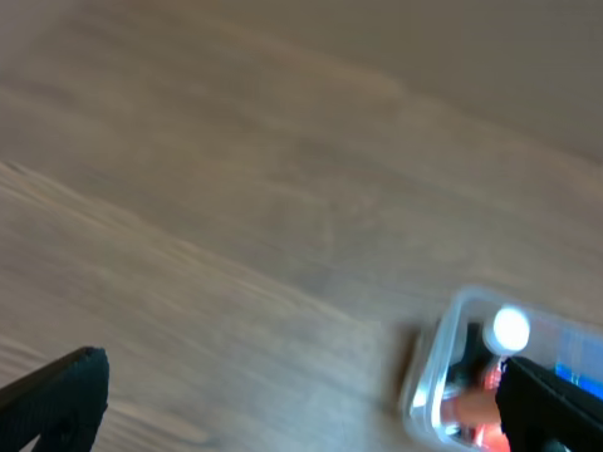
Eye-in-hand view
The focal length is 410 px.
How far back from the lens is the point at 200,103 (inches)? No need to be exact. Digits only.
21
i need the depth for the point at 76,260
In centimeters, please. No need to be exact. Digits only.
42
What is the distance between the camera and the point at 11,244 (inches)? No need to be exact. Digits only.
17
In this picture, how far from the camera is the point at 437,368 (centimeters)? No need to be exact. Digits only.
32
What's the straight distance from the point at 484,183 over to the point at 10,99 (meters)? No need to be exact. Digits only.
0.62
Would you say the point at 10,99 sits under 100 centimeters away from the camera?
Yep.
